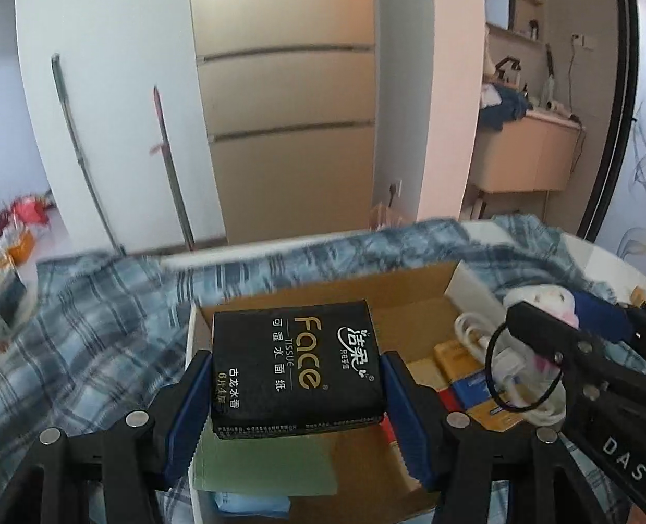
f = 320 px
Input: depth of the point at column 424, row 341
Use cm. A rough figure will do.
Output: 26
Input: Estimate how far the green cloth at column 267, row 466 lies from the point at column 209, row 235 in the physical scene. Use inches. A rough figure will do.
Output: 62
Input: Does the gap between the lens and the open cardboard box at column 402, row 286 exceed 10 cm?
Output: yes
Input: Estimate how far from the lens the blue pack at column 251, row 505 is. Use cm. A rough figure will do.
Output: 13
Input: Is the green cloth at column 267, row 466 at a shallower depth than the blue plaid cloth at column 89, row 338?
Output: yes
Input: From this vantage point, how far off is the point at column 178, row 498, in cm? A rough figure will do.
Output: 14
